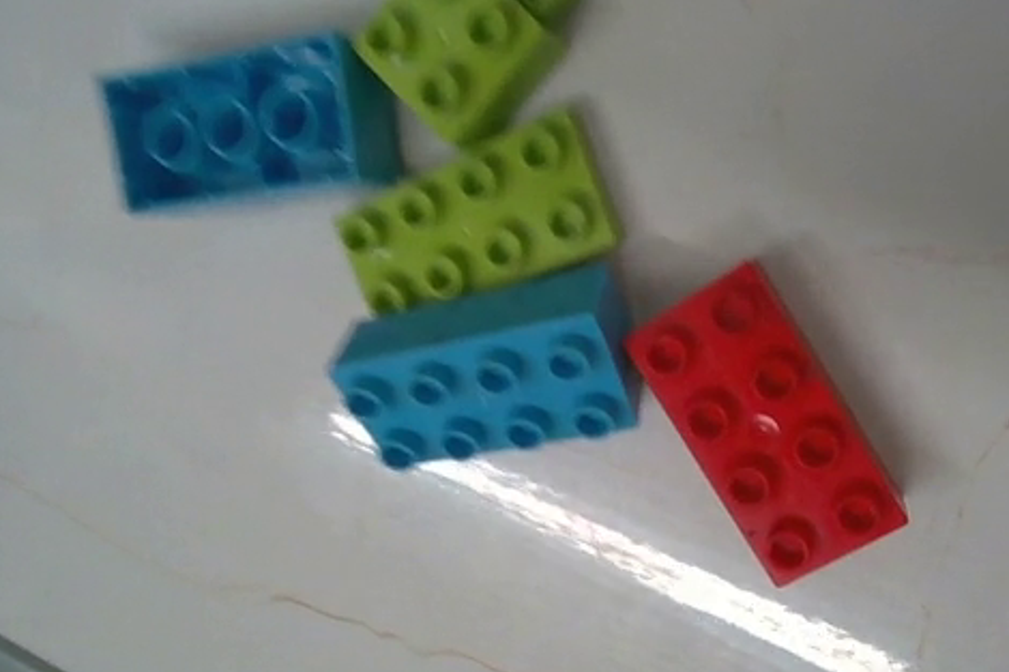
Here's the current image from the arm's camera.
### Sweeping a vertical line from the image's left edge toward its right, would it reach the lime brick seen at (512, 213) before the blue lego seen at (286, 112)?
no

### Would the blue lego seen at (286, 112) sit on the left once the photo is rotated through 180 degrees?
no

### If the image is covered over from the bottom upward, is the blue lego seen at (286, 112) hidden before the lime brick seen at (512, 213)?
no

